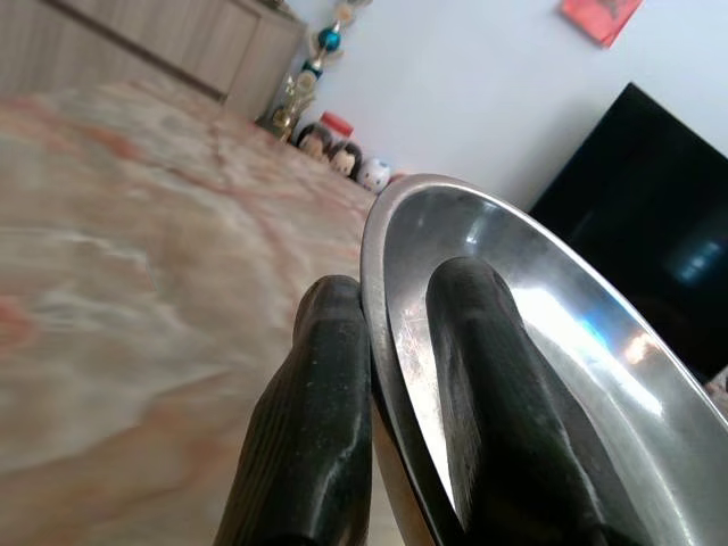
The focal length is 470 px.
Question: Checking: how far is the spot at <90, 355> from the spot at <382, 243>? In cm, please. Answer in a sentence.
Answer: It comes to 20.7 centimeters.

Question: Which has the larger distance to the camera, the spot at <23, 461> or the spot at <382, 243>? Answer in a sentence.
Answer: The spot at <23, 461>, it's more distant.

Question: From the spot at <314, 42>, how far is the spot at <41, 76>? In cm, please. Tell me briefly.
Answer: ~72.7 centimeters

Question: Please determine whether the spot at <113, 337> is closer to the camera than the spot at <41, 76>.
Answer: Yes.

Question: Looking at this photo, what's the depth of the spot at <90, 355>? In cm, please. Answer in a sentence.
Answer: The depth is 24.3 centimeters.

